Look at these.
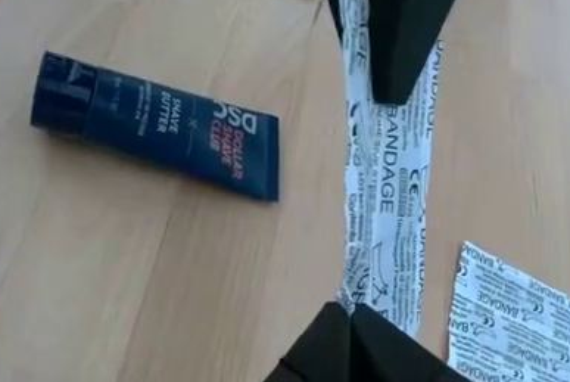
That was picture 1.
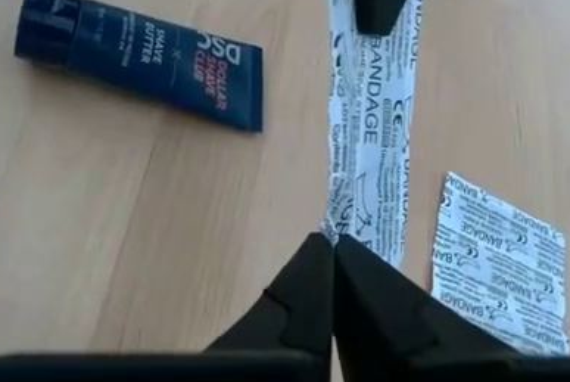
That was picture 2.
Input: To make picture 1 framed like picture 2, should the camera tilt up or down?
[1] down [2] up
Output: [1]
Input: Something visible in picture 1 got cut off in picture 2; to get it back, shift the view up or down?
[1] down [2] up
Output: [2]
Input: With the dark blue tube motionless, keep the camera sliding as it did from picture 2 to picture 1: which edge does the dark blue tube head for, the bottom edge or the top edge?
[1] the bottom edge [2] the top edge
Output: [1]
